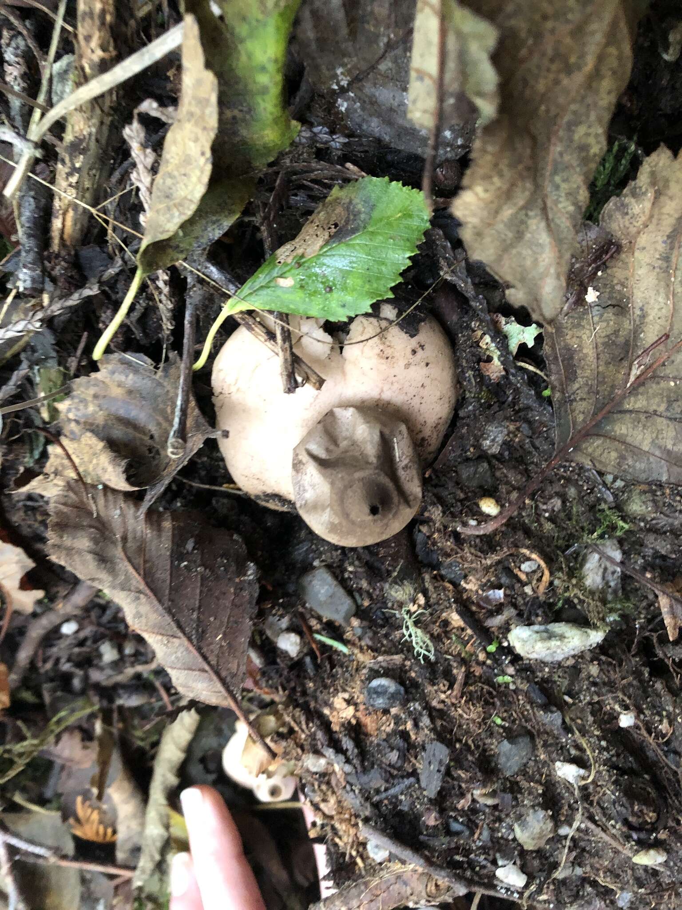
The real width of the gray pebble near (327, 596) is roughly 0.9 centimeters.
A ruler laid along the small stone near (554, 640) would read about 2.1 centimeters.
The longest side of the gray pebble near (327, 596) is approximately 1.6 centimeters.
